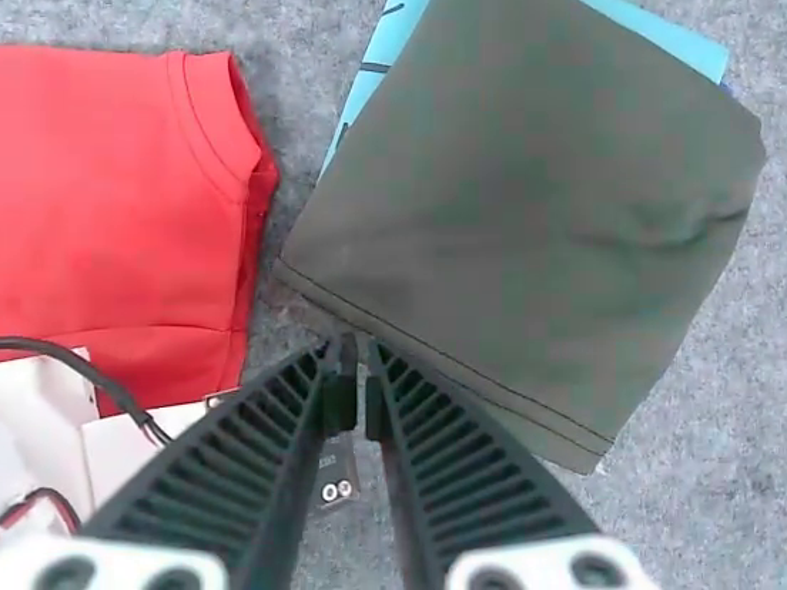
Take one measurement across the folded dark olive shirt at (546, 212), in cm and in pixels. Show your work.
Physical size ≈ 16.8 cm
Edges: (339, 124), (714, 283)
Size in pixels = sqrt((714 - 339)^2 + (283 - 124)^2) = 407 px
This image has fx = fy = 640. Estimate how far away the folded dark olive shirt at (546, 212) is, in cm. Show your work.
Depth = focal length * physical size / size in pixels = 640 * 16.8 / 407 = 26.4 cm
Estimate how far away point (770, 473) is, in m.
0.34
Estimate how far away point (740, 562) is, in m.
0.33
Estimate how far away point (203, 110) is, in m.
0.26
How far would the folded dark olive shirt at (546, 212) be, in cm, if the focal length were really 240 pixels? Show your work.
Depth = focal length * physical size / size in pixels = 240 * 16.8 / 407 = 9.9 cm
